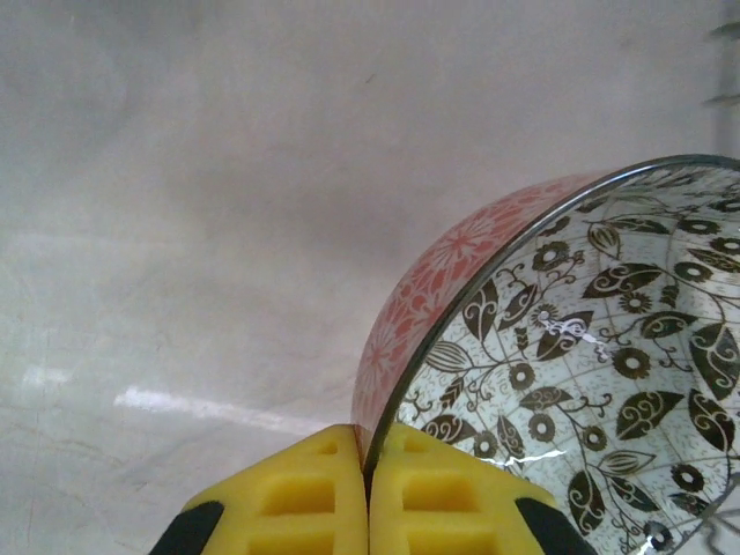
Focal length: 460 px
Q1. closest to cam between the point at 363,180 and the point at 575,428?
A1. The point at 575,428

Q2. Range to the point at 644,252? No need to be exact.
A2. Approx. 124 mm

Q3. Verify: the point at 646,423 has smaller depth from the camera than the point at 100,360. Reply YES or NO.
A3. YES

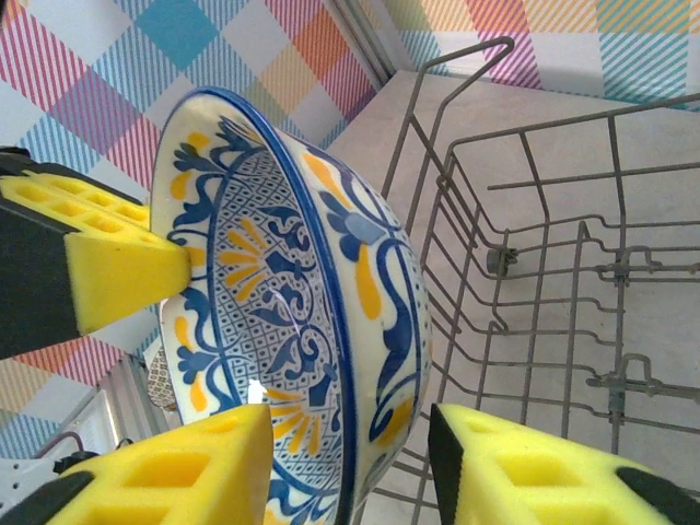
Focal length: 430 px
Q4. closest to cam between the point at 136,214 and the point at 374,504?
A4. The point at 136,214

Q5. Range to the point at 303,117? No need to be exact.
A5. Approx. 800 mm

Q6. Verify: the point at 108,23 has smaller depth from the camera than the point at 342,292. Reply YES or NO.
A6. NO

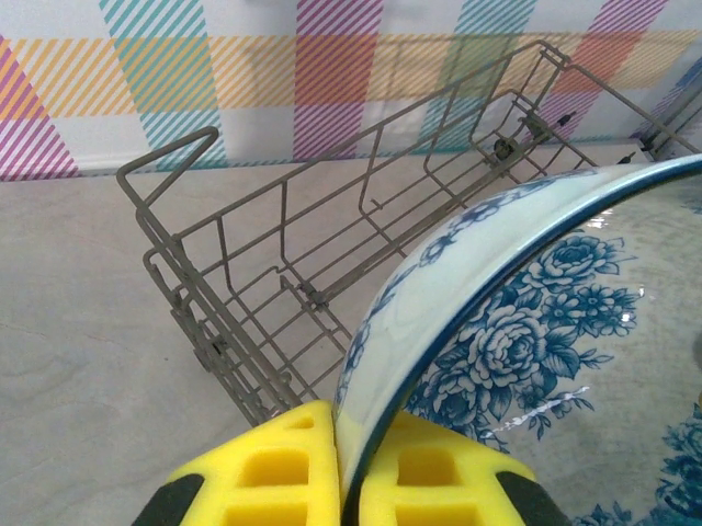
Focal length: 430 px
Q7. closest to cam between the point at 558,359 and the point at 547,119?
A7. The point at 558,359

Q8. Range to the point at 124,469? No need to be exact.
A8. Approx. 368 mm

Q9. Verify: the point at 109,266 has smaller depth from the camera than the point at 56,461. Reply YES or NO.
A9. NO

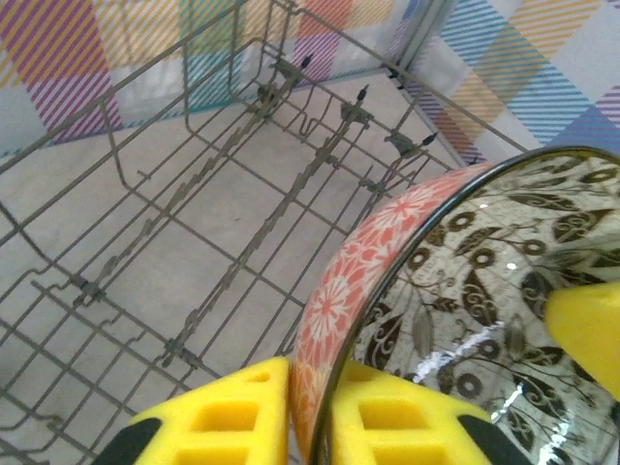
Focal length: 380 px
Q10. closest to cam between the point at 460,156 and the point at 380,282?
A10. The point at 380,282

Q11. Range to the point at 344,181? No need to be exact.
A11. Approx. 548 mm

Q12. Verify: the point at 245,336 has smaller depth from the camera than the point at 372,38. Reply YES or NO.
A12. YES

